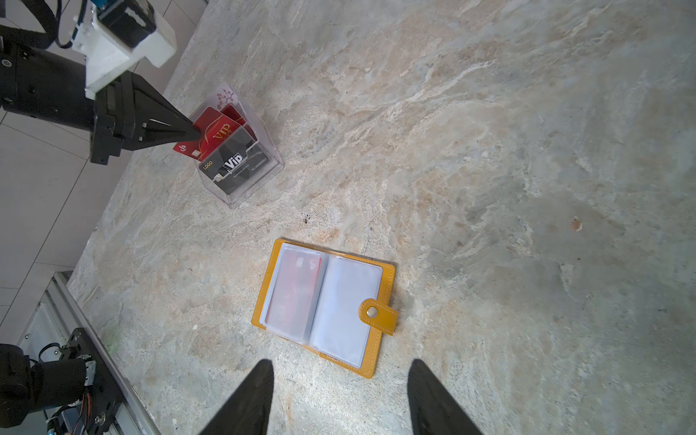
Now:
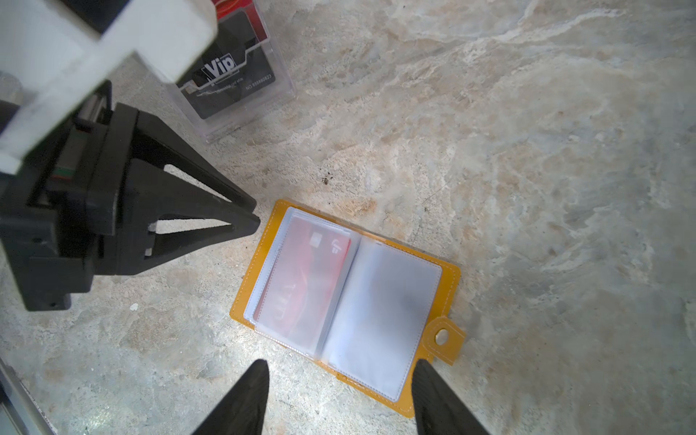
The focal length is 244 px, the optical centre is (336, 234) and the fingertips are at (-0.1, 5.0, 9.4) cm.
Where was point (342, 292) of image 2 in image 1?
[319, 295]
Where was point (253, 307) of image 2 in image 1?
[265, 315]
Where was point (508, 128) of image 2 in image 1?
[421, 161]
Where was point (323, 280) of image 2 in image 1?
[306, 289]
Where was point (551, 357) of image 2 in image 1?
[466, 322]
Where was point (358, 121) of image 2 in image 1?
[323, 176]
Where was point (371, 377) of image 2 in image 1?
[342, 352]
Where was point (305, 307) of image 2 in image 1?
[296, 309]
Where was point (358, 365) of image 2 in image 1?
[333, 345]
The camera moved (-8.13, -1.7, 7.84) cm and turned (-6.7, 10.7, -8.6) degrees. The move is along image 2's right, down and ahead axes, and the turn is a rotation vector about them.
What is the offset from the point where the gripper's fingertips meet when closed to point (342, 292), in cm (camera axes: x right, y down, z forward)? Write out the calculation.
In image 1: (319, 295)
Lens distortion: small
Without the rotation = (319, 295) rotated by (6.7, -10.7, 8.6) degrees = (266, 260)
Shift in x = 266 - 342 = -76 px
Pixels from centre = 266 - 336 = -70 px
Depth = (focal length * move right - pixels from centre * move ahead) / shift = (244 * (-8.13) - (-70) * 7.84) / (-76) = (-1983.72 - (-548.8)) / (-76) = -1434.92 / (-76) = 18.9 cm
Right of the camera ~ 0.5 cm
Down from the camera ~ 4.2 cm
Offset = (right, down, depth) - fingertips = (0.5, 4.2, 18.9) - (-0.1, 5.0, 9.4) = (0.6, -0.8, 9.5) cm
Between the fingers? no
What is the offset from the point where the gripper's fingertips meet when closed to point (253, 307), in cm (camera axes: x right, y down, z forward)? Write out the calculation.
In image 1: (265, 315)
Lens distortion: small
Without the rotation = (265, 315) rotated by (6.7, -10.7, 8.6) degrees = (205, 274)
Shift in x = 205 - 253 = -48 px
Pixels from centre = 205 - 336 = -131 px
Depth = (focal length * move right - pixels from centre * move ahead) / shift = (244 * (-8.13) - (-131) * 7.84) / (-48) = (-1983.72 - (-1027.04)) / (-48) = -956.68 / (-48) = 19.9 cm
Right of the camera ~ -6.6 cm
Down from the camera ~ 5.5 cm
Offset = (right, down, depth) - fingertips = (-6.6, 5.5, 19.9) - (-0.1, 5.0, 9.4) = (-6.5, 0.5, 10.5) cm
Between the fingers? no
